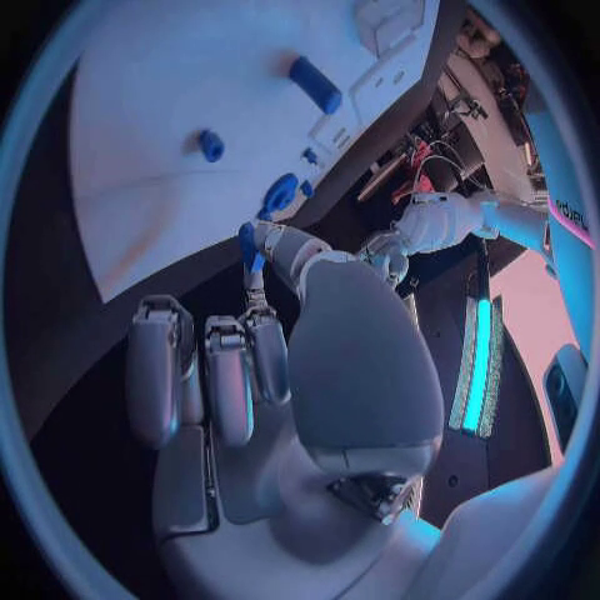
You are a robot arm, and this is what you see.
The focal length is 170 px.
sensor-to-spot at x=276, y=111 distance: 10.4 cm
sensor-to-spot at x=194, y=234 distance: 17.1 cm
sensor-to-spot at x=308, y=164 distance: 23.6 cm
